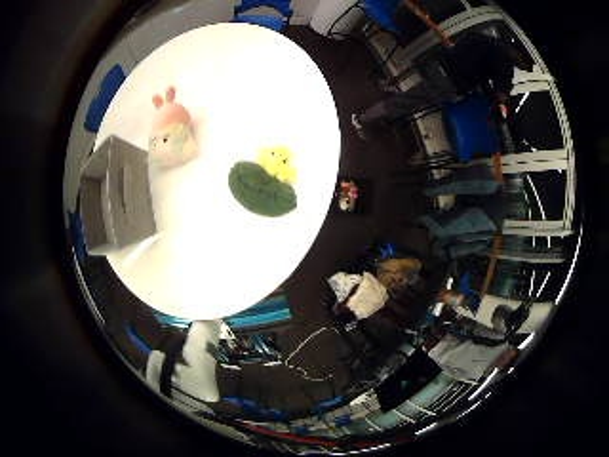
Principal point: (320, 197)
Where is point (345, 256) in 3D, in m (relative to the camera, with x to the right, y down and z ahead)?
(0.208, 0.571, 1.231)

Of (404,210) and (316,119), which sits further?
(404,210)

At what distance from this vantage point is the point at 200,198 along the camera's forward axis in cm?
26.7

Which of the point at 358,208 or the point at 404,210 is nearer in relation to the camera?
the point at 358,208

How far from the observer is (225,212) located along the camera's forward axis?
28.9cm

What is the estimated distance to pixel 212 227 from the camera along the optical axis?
27.6 centimetres

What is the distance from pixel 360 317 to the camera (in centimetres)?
90.4

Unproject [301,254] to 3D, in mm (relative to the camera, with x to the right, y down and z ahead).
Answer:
(-55, 157, 351)

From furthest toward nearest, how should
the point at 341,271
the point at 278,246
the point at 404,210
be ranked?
1. the point at 404,210
2. the point at 341,271
3. the point at 278,246

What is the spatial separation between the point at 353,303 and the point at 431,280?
575 millimetres

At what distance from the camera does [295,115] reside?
13.86 inches

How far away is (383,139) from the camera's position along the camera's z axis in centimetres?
148.7

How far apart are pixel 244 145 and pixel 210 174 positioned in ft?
0.35

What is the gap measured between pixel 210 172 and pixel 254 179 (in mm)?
151

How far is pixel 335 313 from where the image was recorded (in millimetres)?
935

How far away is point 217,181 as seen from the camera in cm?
28.3

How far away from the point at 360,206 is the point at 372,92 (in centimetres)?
142.9

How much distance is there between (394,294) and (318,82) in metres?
1.54

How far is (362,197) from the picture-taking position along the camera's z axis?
1.16 m

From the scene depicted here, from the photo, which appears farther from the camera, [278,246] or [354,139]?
[354,139]

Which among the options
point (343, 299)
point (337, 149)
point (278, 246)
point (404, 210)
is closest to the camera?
point (278, 246)

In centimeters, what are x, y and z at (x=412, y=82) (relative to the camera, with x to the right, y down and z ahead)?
(139.6, -172.9, 160.6)

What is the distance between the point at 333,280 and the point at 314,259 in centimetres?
23.7
